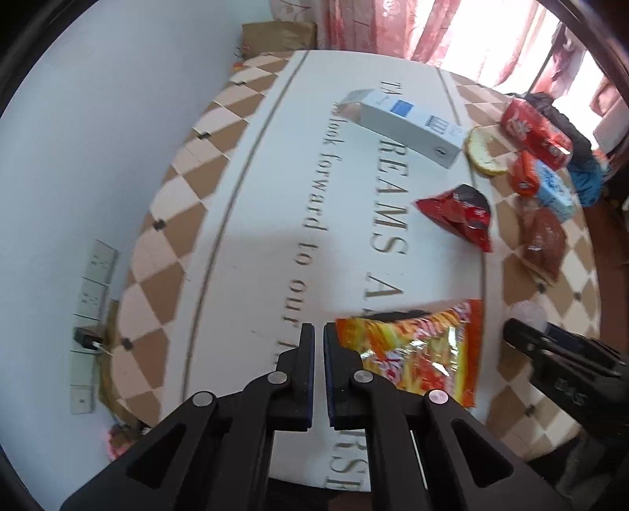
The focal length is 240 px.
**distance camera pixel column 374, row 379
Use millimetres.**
73 mm

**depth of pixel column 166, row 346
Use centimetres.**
14.9 cm

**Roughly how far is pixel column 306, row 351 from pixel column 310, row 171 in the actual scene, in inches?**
5.8 in

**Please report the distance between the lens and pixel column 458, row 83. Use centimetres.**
24.2 cm

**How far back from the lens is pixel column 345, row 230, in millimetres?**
170 mm

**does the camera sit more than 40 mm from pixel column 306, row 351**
yes

